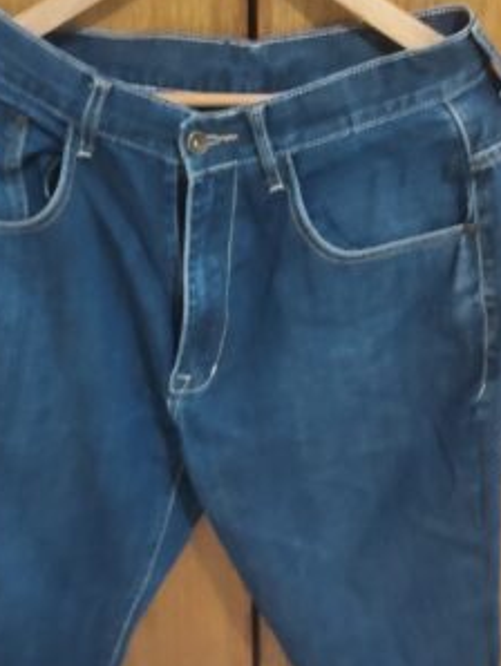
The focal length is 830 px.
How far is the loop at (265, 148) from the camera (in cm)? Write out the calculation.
Edges: (255, 104), (275, 193)
True size ≈ 6.3 cm
Apparent size = √((275 − 255)² + (193 − 104)²) = 91 px
Distance from the camera = focal length × true size ÷ apparent size = 830 × 6.3 ÷ 91 = 57.5 cm
